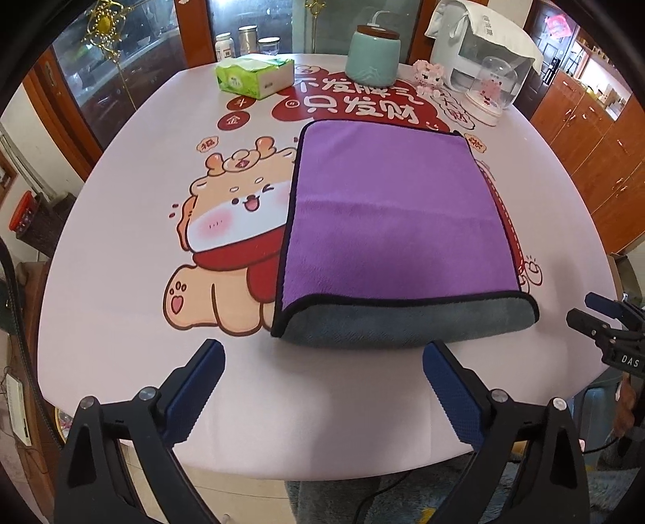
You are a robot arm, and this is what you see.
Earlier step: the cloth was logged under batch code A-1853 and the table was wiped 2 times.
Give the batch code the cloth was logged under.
The cloth was logged under batch code A-1853.

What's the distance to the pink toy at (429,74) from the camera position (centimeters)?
37.3

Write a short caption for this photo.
Gripper facing a cloth on a cartoon-print table

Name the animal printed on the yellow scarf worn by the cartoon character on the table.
The scarf is red, with no animal visible on it

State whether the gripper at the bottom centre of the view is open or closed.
Open

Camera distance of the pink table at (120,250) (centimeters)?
23.8

